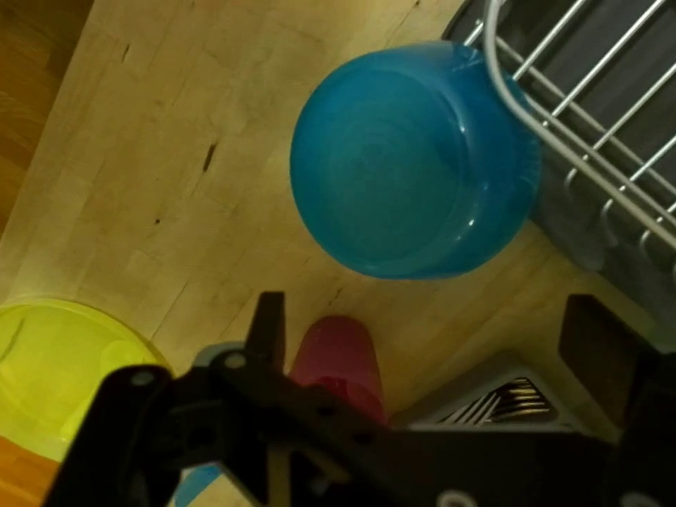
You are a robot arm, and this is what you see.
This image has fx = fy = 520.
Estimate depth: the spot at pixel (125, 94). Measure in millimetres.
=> 334 millimetres.
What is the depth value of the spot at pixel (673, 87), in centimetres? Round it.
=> 30 centimetres.
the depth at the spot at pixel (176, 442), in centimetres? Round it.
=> 11 centimetres.
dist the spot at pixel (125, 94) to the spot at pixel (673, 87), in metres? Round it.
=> 0.33 metres.
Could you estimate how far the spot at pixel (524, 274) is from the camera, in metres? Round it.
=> 0.38 metres.
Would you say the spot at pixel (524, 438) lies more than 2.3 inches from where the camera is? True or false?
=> True.
